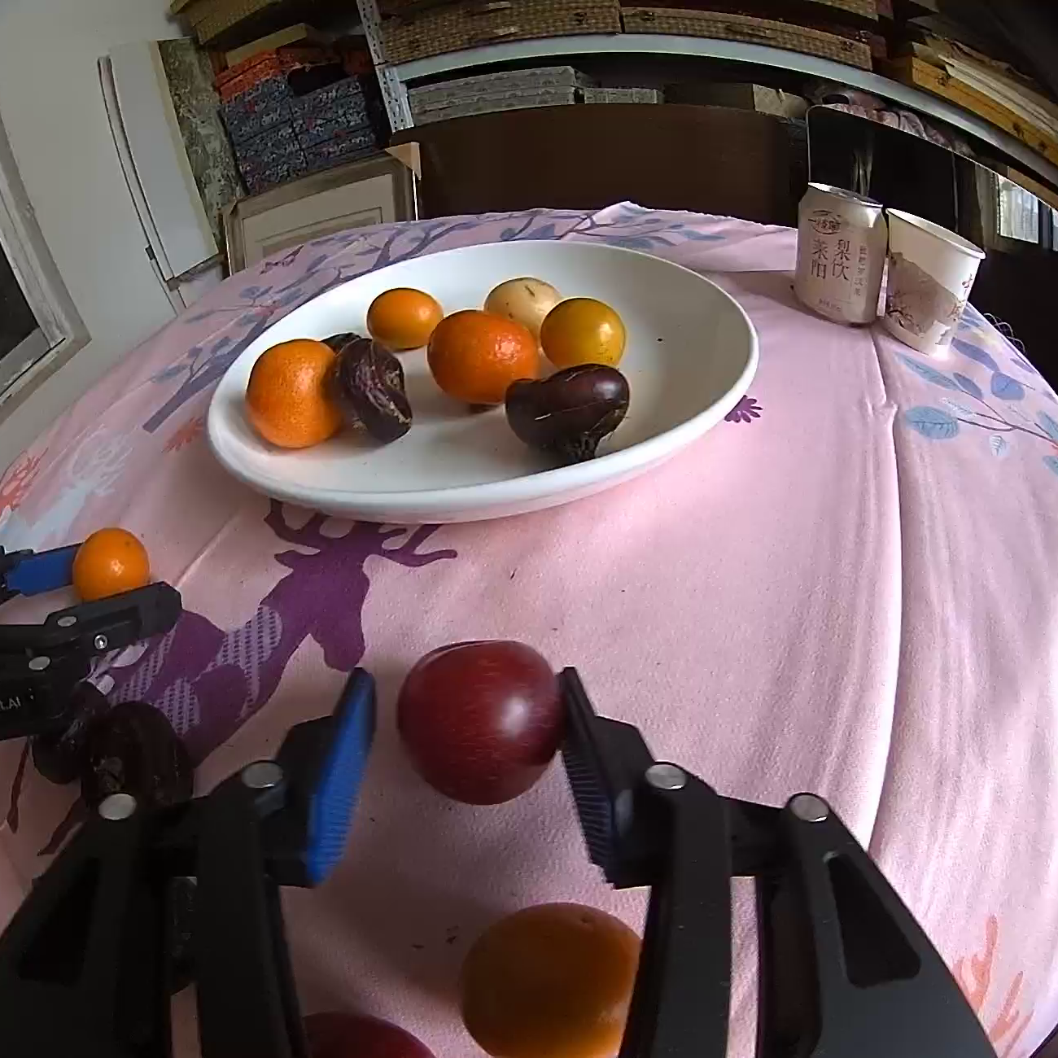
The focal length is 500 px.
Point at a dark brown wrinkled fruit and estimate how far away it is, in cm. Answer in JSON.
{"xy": [138, 762], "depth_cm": 11.3}
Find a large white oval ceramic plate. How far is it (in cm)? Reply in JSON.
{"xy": [700, 326], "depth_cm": 20.7}
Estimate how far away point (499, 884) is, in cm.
9.9
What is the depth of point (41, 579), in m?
0.168
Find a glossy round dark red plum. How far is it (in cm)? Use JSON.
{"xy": [482, 721], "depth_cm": 9.6}
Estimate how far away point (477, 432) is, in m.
0.195
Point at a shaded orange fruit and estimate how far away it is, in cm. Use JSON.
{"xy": [549, 981], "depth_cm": 6.2}
